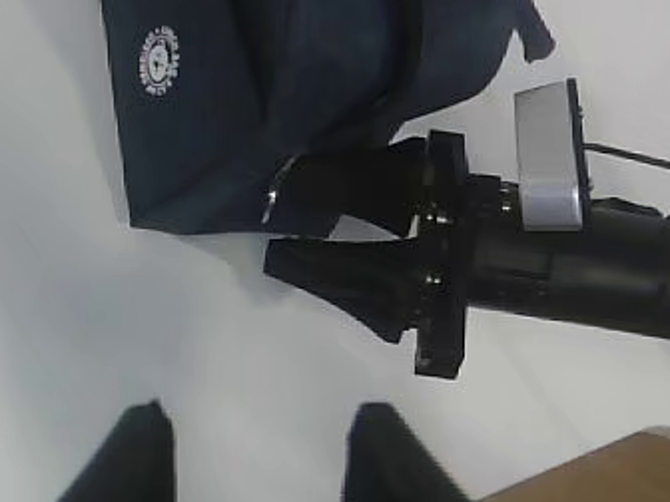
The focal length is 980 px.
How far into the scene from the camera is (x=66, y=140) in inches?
20.26

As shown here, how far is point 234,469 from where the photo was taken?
50.1 cm

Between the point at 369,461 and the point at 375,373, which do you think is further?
the point at 375,373

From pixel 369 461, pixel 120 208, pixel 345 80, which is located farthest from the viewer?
pixel 120 208

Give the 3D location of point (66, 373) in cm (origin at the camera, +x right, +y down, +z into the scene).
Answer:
(-13.2, 6.0, 47.5)

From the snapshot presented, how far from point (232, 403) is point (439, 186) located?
178 mm

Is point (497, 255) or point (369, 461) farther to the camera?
point (497, 255)

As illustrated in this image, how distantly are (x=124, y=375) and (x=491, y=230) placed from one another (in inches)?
8.04

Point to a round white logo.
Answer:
[158, 60]

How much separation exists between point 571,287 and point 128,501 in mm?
325

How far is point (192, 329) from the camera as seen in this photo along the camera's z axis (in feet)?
1.689

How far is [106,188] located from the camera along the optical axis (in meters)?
0.517

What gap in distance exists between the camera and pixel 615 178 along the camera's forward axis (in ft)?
2.283

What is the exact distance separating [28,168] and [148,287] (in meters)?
0.089

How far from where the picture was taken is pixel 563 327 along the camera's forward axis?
0.637m

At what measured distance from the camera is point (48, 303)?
481mm

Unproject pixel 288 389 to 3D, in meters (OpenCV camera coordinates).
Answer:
(-0.025, 0.075, 0.530)

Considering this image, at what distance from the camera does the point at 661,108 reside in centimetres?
75.3
